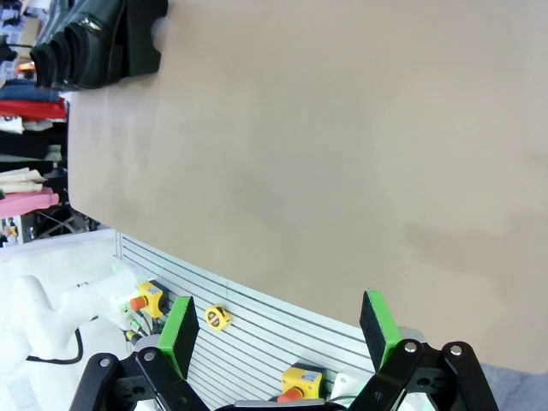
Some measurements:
(1) what depth is the point at 26,292 at
a) 44 cm b) 30 cm c) 64 cm d) 21 cm
Solution: c)
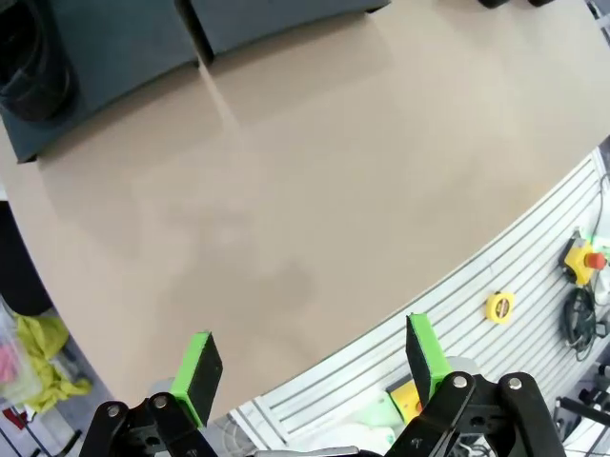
(2) what depth is the table located at 334,171 at
a) 25 cm b) 38 cm
Solution: b)
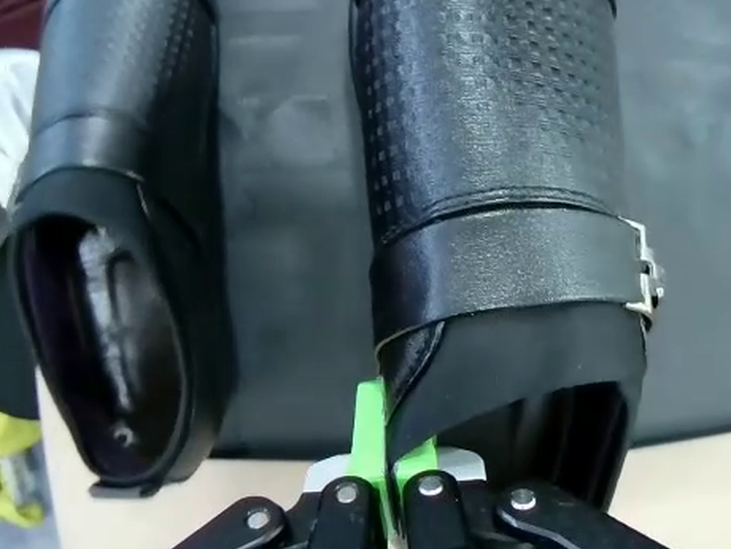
(3) what depth is the black shoe located at 491,107 at
a) 17 cm b) 12 cm
Solution: b)
